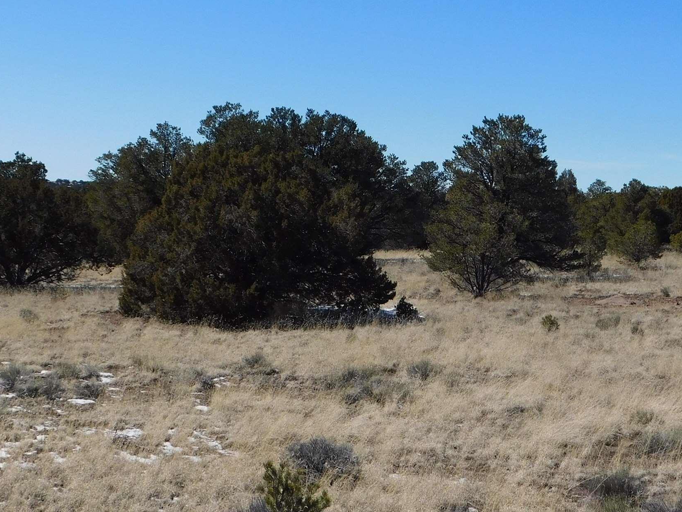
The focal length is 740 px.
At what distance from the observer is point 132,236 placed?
24843 millimetres

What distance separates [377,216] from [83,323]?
16.6m

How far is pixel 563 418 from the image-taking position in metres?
10.7

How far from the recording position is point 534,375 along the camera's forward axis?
1359cm

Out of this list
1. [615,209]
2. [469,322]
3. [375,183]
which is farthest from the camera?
[615,209]

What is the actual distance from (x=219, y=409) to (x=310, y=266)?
12114 mm

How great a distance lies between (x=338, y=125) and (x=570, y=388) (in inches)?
1031

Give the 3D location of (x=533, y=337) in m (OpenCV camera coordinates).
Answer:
(4.82, 2.02, 18.18)

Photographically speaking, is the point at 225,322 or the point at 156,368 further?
the point at 225,322

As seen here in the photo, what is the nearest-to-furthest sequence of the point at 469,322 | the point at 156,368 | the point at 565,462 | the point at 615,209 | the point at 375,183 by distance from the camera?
the point at 565,462 < the point at 156,368 < the point at 469,322 < the point at 375,183 < the point at 615,209

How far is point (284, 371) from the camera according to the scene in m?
14.5

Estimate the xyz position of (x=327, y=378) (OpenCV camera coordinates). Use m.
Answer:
(-0.22, 2.21, 13.66)

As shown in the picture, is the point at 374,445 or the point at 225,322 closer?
the point at 374,445

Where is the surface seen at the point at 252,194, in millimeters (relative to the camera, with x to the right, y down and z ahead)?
(-2621, -1868, 22521)

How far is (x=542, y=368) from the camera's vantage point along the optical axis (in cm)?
1425

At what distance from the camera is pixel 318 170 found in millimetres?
31603

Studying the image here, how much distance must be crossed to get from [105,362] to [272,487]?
934 centimetres

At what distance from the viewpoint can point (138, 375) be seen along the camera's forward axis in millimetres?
13867

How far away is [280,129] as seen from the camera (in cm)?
3637

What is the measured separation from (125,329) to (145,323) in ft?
4.67

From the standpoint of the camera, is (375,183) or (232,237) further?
(375,183)

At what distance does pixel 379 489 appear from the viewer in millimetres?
7960

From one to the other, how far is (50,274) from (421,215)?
23327 millimetres
